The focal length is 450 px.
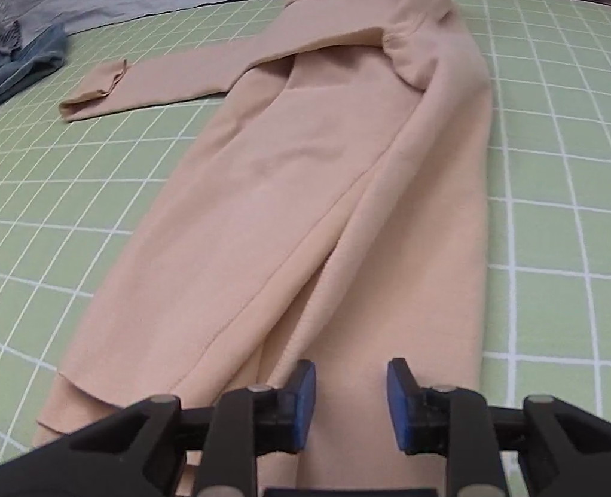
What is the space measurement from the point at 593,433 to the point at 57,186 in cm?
36.8

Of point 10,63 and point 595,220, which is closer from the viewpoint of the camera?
point 595,220

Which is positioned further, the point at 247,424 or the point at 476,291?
the point at 476,291

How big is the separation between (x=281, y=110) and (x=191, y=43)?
248 millimetres

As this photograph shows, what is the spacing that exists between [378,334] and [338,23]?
0.269 metres

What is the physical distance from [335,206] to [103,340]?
0.129 meters

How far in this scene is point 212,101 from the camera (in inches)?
13.76

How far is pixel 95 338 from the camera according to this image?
0.180m

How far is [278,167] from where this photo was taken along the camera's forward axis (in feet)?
0.828

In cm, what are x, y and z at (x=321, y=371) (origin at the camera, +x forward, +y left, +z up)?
(15.4, -0.5, -4.4)

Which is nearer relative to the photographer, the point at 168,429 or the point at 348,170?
the point at 168,429

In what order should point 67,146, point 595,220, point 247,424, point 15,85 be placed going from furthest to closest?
point 15,85 → point 67,146 → point 595,220 → point 247,424

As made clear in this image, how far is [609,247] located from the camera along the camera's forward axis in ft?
0.619

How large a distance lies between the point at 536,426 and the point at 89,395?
0.573ft

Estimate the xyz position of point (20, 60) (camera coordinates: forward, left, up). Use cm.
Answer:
(62.7, 52.3, 33.5)

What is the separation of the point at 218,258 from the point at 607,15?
0.528 m

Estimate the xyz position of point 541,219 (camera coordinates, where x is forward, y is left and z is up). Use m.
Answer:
(0.208, -0.123, 0.016)

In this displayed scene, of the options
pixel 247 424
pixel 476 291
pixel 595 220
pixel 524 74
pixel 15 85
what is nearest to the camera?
pixel 247 424

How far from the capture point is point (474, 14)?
405mm

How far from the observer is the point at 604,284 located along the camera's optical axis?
17.6 cm

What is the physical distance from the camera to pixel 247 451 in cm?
6.8

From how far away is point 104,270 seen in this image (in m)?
0.242

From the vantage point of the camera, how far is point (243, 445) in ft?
0.232
